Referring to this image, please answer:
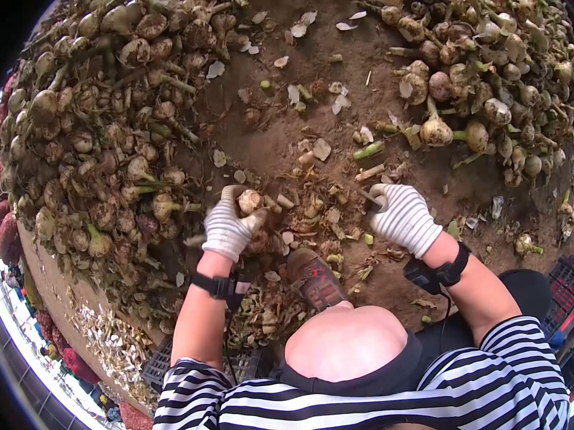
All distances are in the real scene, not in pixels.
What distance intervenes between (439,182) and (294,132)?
316mm

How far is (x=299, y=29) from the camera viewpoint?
32.3cm

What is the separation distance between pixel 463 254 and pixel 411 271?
0.082 meters

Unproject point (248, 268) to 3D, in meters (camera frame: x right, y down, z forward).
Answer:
(-0.090, 0.122, 0.492)

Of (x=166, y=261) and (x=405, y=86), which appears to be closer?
(x=405, y=86)

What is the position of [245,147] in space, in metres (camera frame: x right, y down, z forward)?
(-0.084, -0.134, 0.425)

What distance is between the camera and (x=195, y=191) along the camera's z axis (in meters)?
0.464

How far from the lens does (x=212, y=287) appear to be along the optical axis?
0.983 ft

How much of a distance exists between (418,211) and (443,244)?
0.055 metres

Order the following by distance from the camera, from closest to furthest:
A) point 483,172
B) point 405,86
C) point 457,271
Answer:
point 457,271 → point 405,86 → point 483,172

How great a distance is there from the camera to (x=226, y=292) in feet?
1.066

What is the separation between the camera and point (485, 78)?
0.746ft

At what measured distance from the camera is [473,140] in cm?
29.4

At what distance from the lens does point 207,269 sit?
1.012ft

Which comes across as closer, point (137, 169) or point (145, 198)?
point (137, 169)

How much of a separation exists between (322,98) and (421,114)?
19.9 centimetres

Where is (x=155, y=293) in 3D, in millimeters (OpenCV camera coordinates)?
(-428, 241, 585)

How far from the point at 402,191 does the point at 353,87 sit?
0.237 metres

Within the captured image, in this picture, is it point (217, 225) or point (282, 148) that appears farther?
point (282, 148)

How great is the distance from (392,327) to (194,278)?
0.933ft

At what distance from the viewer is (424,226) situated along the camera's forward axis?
24.5 cm

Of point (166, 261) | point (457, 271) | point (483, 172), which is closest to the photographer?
point (457, 271)

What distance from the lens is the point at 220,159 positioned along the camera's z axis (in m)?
0.433
